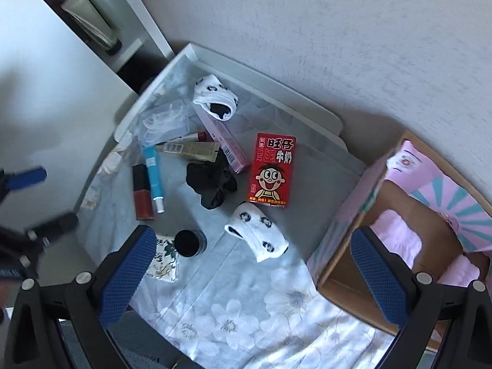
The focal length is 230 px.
> Which side, left or right, should the arm veer to avoid clipping the blue tube? Format: JSON
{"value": "right"}
> If the photo were cut along a vertical line running between the blue tube and the white spotted sock at (257, 236), which piece would hold the white spotted sock at (257, 236), the right or left one? Format: JSON
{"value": "right"}
> Suppose the red nail-polish bottle at (142, 192) and the white spotted sock at (257, 236) swapped spots. In the image, which side of the red nail-polish bottle at (142, 192) would the white spotted sock at (257, 236) then be on: left or right? Format: JSON
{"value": "left"}
